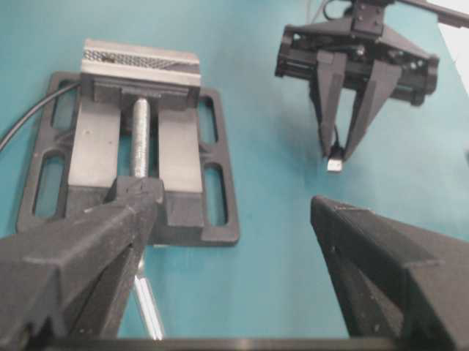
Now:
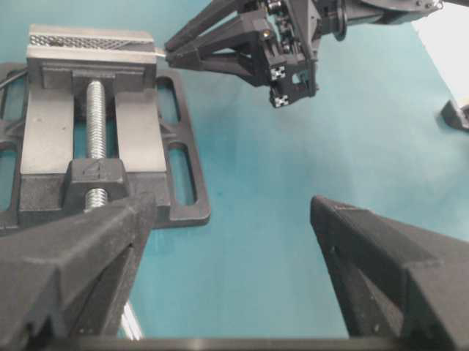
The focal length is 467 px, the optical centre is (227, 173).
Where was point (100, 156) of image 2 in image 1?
[143, 174]
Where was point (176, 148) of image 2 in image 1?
[212, 168]
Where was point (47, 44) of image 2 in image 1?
[100, 59]
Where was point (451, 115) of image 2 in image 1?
out of view
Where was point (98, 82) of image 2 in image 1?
[145, 101]
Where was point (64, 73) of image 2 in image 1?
[114, 89]
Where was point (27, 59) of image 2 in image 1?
[80, 74]
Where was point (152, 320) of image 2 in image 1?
[178, 335]
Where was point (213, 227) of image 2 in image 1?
[242, 250]
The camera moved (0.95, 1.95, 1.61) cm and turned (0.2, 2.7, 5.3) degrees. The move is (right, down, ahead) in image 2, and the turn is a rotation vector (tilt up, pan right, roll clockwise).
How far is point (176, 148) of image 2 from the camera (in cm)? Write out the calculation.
In image 1: (212, 168)
Lens distortion: small
Without the rotation = (212, 168) rotated by (-0.2, -2.7, -5.3) degrees = (190, 172)
Disparity in y = 172 - 148 = 24 px
Pixels from centre = 172 - 173 = -1 px
Depth = (focal length * move down - pixels from centre * move ahead) / disparity = (467 * 1.95 - (-1) * 1.61) / 24 = (910.65 - (-1.61)) / 24 = 912.26 / 24 = 38.0 cm
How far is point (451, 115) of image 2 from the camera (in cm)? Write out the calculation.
In image 1: out of view, so can't triangulate
Depth by eye: about 49.4 cm
